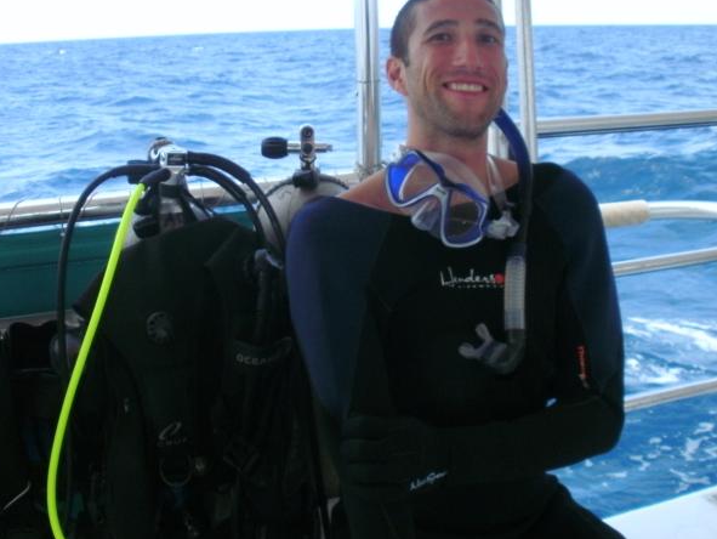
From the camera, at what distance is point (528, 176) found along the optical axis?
115 centimetres

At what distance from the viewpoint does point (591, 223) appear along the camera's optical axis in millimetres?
1235

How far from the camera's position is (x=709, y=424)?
4.18 m

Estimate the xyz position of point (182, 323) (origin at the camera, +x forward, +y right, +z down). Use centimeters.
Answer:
(125, -31, 9)

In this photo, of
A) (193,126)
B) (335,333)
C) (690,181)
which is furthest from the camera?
(690,181)

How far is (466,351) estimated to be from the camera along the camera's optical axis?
1.08m

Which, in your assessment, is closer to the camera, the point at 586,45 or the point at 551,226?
the point at 551,226

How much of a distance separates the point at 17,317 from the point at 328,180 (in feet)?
2.44

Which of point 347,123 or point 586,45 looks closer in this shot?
point 347,123

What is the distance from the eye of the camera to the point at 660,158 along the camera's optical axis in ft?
26.5

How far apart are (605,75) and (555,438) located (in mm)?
14687

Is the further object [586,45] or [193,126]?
[586,45]

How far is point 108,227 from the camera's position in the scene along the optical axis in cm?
158

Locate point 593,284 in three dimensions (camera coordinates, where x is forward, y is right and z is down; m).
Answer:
(1.20, 0.39, 0.02)

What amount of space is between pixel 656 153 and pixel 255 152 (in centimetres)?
504

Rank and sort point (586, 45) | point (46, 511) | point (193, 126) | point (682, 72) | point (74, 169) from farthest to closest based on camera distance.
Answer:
point (586, 45), point (682, 72), point (193, 126), point (74, 169), point (46, 511)

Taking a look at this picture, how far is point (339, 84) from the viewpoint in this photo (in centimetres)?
1214

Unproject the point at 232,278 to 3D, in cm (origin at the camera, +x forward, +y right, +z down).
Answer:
(124, -22, 2)

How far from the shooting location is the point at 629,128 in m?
1.40

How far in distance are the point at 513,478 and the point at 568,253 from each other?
14.9 inches

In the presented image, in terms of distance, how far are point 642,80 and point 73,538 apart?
1362 centimetres

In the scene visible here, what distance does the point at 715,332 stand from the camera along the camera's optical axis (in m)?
5.74

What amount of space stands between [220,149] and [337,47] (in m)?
20.3
